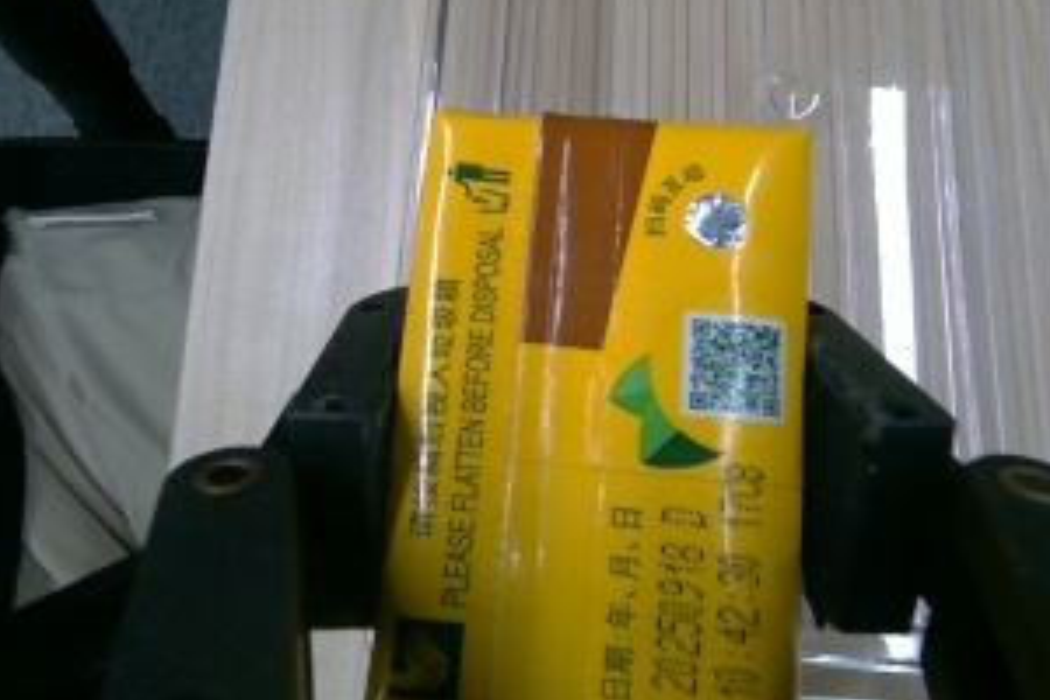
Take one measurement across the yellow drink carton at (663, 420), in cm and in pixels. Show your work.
Actual span ≈ 4.0 cm
Opposite edges: (403, 406), (804, 428)
Span in the image = √((804 - 403)² + (428 - 406)²) = 402 px
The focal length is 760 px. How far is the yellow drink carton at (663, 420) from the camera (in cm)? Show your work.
Depth = focal length · actual span / span in the image = 760 · 4.0 / 402 = 7.6 cm
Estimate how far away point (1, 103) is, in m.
0.962
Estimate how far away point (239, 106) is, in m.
0.211
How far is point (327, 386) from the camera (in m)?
0.076
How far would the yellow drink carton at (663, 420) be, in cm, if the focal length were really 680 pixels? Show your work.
Depth = focal length · actual span / span in the image = 680 · 4.0 / 402 = 6.8 cm
